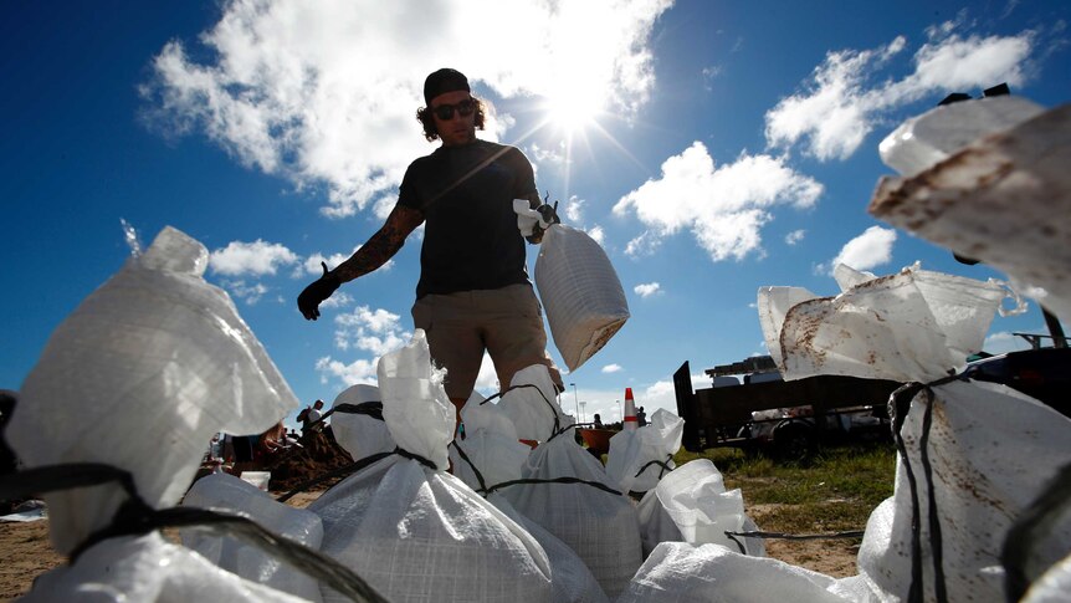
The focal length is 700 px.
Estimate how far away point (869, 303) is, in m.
1.102
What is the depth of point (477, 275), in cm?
244.6
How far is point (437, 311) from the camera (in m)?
2.422
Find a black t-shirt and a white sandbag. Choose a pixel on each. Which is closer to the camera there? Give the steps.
Black t-shirt: pixel (469, 215), depth ≈ 254.8 cm
White sandbag: pixel (144, 386), depth ≈ 78.7 cm
Comparison: 78.7 < 254.8
Closer to the camera: white sandbag
